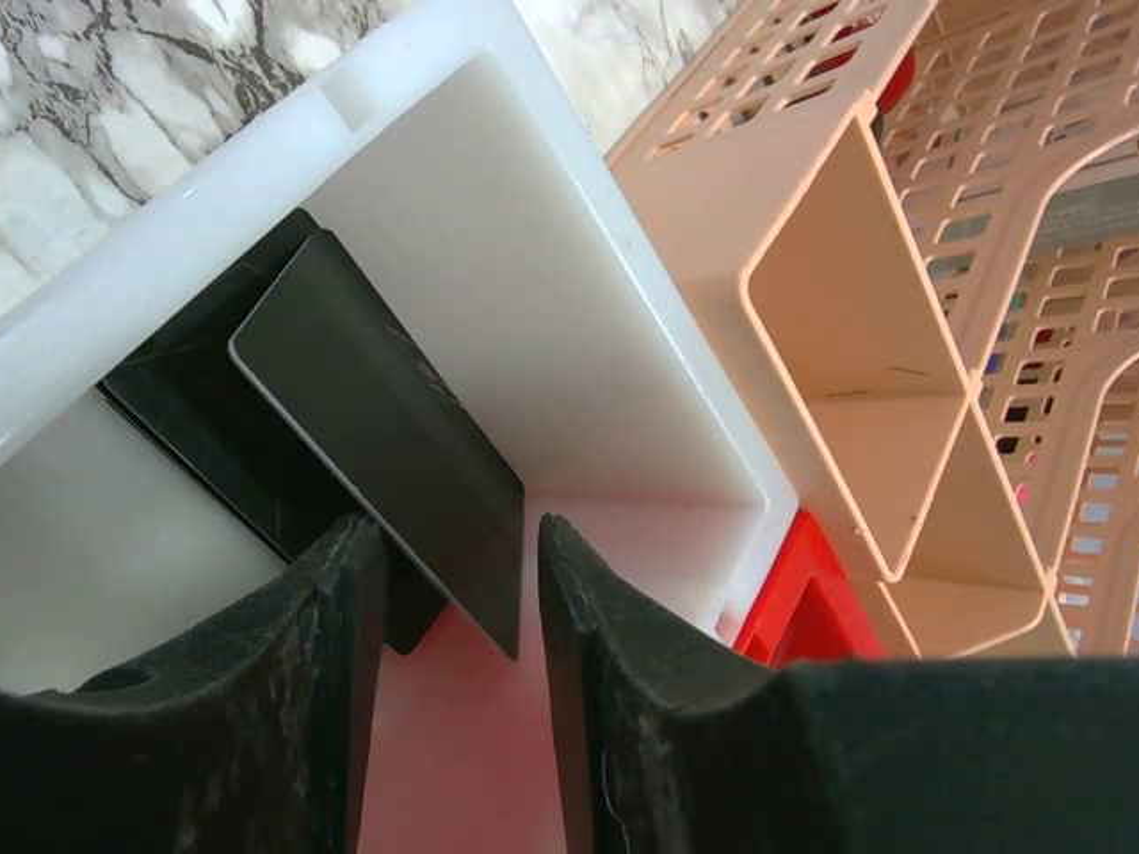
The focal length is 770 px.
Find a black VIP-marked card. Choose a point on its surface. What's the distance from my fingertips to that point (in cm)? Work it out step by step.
Where the fingertips would meet: pixel (459, 529), depth ~ 14.9 cm
Black VIP-marked card: pixel (328, 354), depth ~ 16.6 cm
Forward = object depth - fingertip depth = 16.6 - 14.9 = 1.7 cm
Right of the fingertips ~ -2.9 cm
Down from the fingertips ~ -3.5 cm
Straight-line distance = sqrt(forward**2 + right**2 + down**2) = sqrt(1.7**2 + (-2.9)**2 + (-3.5)**2) = 4.9 cm
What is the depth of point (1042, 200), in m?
0.233
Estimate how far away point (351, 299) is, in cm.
17.0
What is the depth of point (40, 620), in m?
0.141
